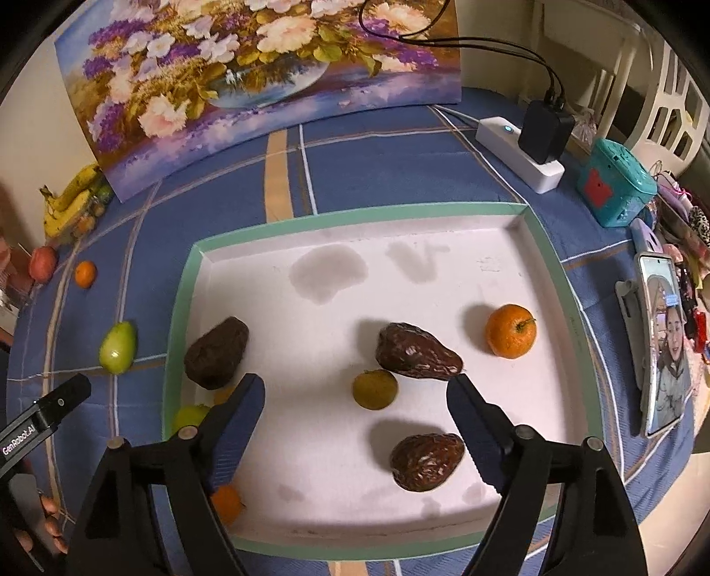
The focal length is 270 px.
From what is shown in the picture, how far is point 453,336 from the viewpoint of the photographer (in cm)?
17.6

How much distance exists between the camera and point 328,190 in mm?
249

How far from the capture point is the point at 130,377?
0.184 metres

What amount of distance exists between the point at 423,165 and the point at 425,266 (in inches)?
5.00

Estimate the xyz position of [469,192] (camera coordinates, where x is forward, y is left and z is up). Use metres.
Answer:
(0.238, -0.111, 0.094)

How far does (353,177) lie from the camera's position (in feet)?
0.842

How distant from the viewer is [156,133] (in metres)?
0.274

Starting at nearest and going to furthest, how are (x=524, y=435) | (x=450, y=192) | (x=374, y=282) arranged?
(x=524, y=435), (x=374, y=282), (x=450, y=192)

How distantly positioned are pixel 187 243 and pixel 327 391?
21.1 cm

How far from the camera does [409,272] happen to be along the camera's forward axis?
0.667 feet

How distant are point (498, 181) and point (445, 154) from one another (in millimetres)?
66

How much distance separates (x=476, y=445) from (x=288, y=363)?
136 millimetres

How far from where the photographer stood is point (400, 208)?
0.200 m

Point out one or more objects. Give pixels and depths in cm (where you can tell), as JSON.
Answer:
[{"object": "white tray", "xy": [355, 213], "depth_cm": 20.2}, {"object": "propped phone", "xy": [667, 346]}, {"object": "orange", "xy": [511, 330], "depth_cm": 14.6}, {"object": "teal box", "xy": [618, 186]}, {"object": "small yellow-green fruit", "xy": [375, 389], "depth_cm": 14.6}, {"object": "flower painting", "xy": [248, 75]}]

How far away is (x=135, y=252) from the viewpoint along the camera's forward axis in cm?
25.5

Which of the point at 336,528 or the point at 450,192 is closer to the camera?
the point at 336,528

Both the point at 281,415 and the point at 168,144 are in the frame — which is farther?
the point at 168,144

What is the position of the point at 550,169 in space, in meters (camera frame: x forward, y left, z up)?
(0.221, -0.212, 0.133)
